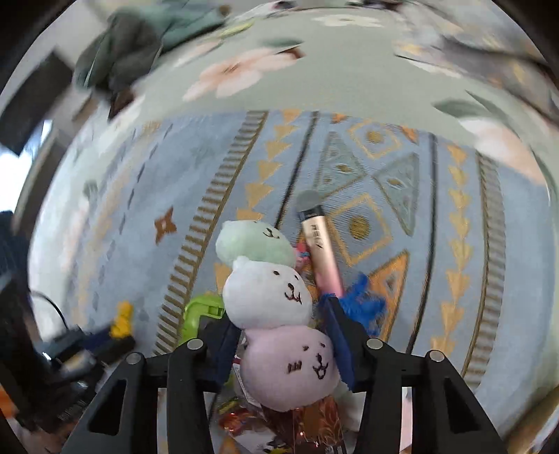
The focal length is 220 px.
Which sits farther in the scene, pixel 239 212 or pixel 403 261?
pixel 239 212

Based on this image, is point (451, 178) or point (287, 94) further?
point (287, 94)

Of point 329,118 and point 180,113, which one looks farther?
point 180,113

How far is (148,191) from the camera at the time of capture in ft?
0.729

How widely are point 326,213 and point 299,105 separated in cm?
13.9

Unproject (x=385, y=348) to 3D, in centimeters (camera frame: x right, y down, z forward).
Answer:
(4.3, 4.1, 7.3)

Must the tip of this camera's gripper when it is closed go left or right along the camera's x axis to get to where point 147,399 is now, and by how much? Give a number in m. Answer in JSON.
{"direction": "left", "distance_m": 0.050}

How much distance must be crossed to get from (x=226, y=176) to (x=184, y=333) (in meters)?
0.146

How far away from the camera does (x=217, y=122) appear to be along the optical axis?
0.226 m

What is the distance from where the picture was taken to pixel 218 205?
0.188 meters

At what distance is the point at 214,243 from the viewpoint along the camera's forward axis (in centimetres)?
17.7

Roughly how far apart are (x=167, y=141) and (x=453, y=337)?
37.7 centimetres

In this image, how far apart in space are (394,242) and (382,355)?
97 millimetres

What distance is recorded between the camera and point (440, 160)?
0.148m

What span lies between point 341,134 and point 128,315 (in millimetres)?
262

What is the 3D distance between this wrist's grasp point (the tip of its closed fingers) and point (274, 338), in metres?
0.042

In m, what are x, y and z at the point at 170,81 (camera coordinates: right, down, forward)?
(-0.246, -0.370, 0.330)

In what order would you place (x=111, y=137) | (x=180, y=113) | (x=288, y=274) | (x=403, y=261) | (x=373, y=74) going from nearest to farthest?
(x=288, y=274) → (x=403, y=261) → (x=373, y=74) → (x=180, y=113) → (x=111, y=137)

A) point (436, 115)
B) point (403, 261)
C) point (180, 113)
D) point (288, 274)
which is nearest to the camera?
point (288, 274)

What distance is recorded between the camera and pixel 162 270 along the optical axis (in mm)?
184

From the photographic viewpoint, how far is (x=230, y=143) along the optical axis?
0.208 metres

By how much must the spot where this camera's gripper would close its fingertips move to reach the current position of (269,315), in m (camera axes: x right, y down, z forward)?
(-0.006, -0.005, -0.036)

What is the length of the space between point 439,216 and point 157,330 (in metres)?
0.267

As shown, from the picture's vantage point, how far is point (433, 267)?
0.130 m

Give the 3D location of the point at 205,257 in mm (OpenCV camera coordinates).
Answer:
(-63, 9, 176)

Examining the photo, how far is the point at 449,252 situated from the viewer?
0.422 ft

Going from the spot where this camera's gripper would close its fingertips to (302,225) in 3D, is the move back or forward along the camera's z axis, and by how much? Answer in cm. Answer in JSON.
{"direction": "forward", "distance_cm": 3.3}
